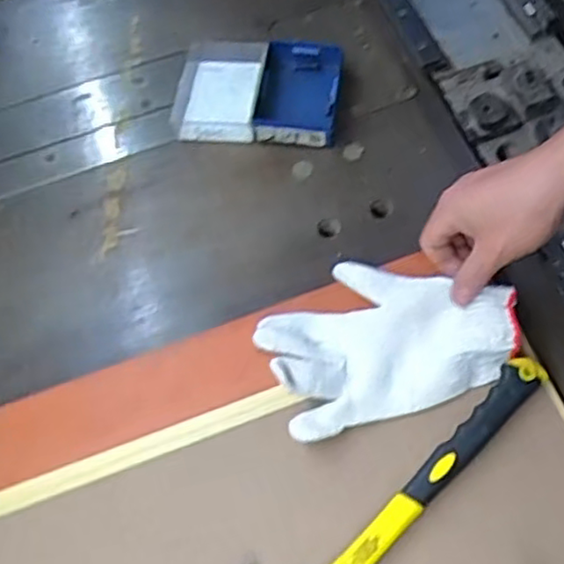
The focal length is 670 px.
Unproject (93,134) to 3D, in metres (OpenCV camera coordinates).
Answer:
(-0.192, -0.152, 0.709)

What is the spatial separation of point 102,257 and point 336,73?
287 millimetres

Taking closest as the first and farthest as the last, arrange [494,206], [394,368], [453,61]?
[494,206] < [394,368] < [453,61]

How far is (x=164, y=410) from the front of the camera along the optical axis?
543 mm

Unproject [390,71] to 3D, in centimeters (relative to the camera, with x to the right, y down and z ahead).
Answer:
(11.2, -21.6, 68.0)

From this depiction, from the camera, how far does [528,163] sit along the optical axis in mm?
449

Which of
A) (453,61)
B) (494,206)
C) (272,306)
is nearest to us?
(494,206)

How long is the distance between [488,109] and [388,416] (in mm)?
326

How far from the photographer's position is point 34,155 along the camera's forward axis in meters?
0.706

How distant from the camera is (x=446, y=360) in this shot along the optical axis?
1.647 ft

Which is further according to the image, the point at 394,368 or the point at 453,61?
the point at 453,61

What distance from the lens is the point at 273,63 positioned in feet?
2.218

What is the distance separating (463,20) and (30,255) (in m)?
0.517

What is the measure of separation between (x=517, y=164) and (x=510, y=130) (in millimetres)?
208

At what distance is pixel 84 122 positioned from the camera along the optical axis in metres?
0.722

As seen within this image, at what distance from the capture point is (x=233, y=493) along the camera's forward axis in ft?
1.667

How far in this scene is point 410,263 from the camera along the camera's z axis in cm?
57.1

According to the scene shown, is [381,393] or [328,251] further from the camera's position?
[328,251]

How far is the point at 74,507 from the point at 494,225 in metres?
0.371

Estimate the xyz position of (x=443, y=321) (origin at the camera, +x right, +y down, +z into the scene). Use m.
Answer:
(0.127, 0.031, 0.521)

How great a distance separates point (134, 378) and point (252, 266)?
0.136 meters

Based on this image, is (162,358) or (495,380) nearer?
(495,380)

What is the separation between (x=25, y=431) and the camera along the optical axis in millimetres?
550
